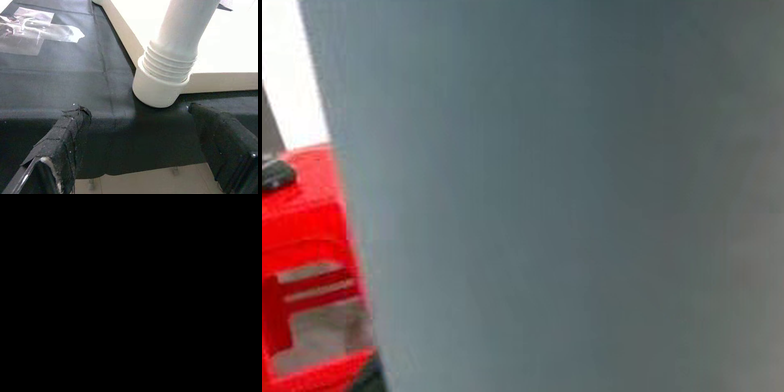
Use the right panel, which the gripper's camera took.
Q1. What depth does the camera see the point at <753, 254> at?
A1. ~0.045 metres.

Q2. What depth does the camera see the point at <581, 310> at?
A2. ~0.048 metres.

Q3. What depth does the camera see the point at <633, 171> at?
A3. ~0.043 metres.

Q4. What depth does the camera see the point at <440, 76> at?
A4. ~0.043 metres.

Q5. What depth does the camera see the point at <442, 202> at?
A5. ~0.047 metres.

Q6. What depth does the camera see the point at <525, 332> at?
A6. ~0.050 metres.

